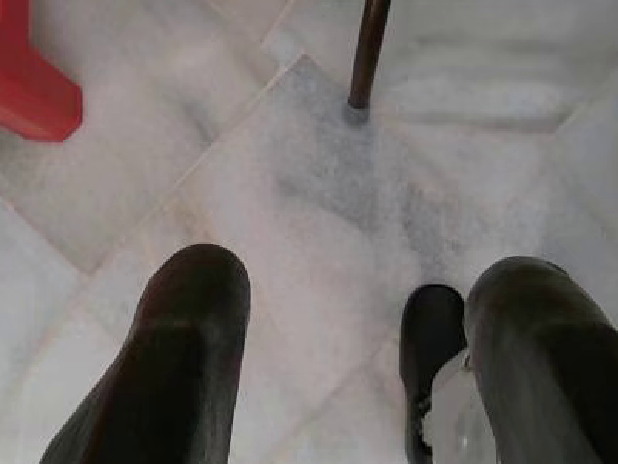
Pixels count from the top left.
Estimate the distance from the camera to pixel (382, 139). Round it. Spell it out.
twenty-five inches
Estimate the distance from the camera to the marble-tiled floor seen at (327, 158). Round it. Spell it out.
twenty-six inches
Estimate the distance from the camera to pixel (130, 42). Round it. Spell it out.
twenty-six inches
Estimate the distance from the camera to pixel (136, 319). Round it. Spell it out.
three inches
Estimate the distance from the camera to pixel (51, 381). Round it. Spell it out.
twenty-six inches
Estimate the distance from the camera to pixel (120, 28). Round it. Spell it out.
twenty-seven inches
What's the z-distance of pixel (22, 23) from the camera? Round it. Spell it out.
twenty-three inches
